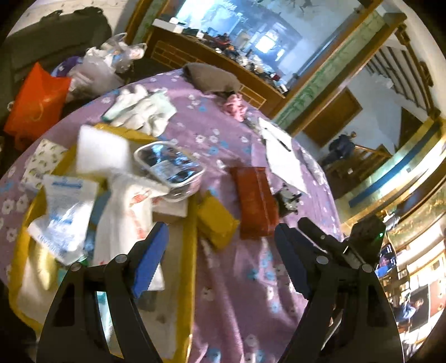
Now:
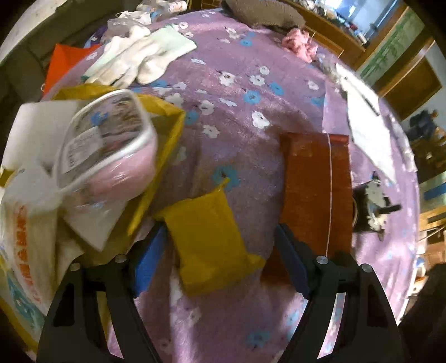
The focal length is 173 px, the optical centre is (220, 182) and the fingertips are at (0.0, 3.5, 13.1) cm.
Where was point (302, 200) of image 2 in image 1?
[249, 200]
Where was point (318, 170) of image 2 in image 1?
[253, 185]
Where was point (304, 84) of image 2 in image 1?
[239, 139]
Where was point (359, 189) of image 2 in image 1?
[276, 193]
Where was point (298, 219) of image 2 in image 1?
[249, 209]
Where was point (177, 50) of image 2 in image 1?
[168, 114]
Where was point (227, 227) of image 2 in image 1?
[225, 213]
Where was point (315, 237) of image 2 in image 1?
[260, 217]
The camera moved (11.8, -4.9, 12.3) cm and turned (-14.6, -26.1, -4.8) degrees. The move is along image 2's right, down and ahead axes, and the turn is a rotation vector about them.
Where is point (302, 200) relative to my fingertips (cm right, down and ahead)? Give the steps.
Match in image 1: (249, 200)
Lens distortion: too large to triangulate
Depth by eye ≈ 14.0 cm
Right of the camera ≈ 7.2 cm
Down from the camera ≈ 1.6 cm
From the fingertips = (right, down, depth) - fingertips = (7.2, 1.6, 14.0) - (0.0, 3.5, 13.1) = (7.2, -1.9, 0.9) cm
Would closing now pinch that exact spot? no
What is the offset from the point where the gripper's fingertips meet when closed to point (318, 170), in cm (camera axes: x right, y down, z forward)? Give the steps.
Match in image 1: (253, 185)
Lens distortion: too large to triangulate
Depth by eye ≈ 14.5 cm
Right of the camera ≈ 9.3 cm
Down from the camera ≈ -1.2 cm
From the fingertips = (right, down, depth) - fingertips = (9.3, -1.2, 14.5) - (0.0, 3.5, 13.1) = (9.3, -4.7, 1.4) cm
Would closing now pinch that exact spot? no
